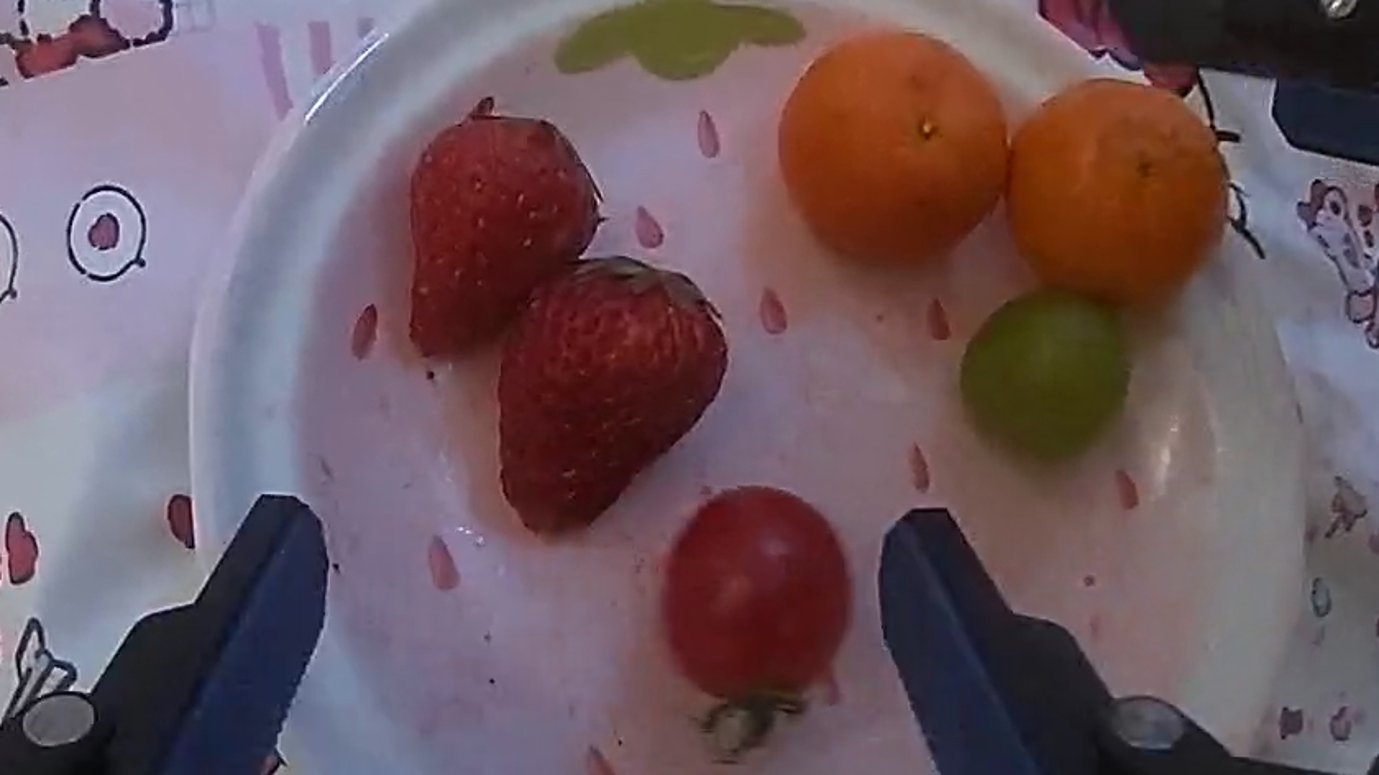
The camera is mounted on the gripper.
Operator: If someone looked at this image through the back of the sheet, on which side of the green grape at (1046, 370) would they see the red cherry tomato at (754, 591), left or right?
(1) left (2) right
Robot: (2)
Operator: If the green grape at (1046, 370) is struck on the side facing toward the red cherry tomato at (754, 591), which way does it get knocked from the camera's view, left or right?
(1) left (2) right
Robot: (2)
